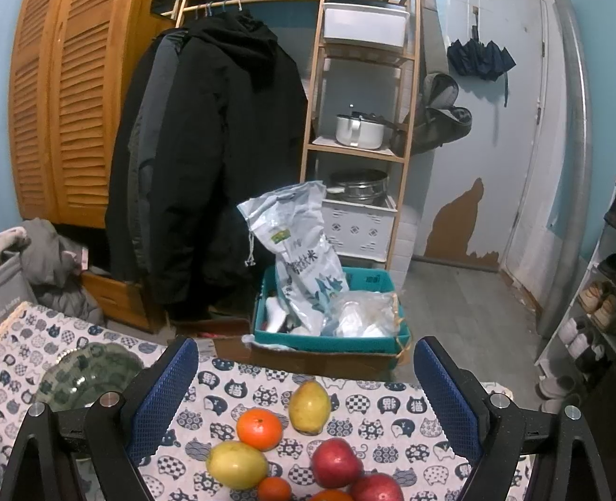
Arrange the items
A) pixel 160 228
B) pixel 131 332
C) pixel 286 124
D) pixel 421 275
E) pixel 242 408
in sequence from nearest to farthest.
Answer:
pixel 242 408 < pixel 160 228 < pixel 286 124 < pixel 131 332 < pixel 421 275

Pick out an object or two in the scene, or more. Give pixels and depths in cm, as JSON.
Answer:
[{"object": "teal crate", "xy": [334, 343], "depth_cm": 60.4}]

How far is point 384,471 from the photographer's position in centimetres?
33.1

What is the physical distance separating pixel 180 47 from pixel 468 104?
144.0 cm

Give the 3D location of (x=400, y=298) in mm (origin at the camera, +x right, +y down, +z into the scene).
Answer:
(466, 235, 1397)

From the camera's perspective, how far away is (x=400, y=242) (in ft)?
3.900

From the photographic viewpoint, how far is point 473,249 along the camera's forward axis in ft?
5.457

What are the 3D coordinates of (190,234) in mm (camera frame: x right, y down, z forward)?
(-285, -40, 668)

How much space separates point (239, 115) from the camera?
2.064ft

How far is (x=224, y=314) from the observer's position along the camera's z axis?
3.240 feet

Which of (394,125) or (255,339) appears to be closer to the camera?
(255,339)

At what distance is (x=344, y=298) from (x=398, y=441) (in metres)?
0.348

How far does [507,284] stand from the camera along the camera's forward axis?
1.550m

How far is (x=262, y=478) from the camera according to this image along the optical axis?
28.7cm

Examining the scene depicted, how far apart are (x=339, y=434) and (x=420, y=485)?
15.8 centimetres

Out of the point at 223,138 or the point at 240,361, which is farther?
the point at 240,361

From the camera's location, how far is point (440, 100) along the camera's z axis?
738mm

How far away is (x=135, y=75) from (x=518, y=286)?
2116 mm
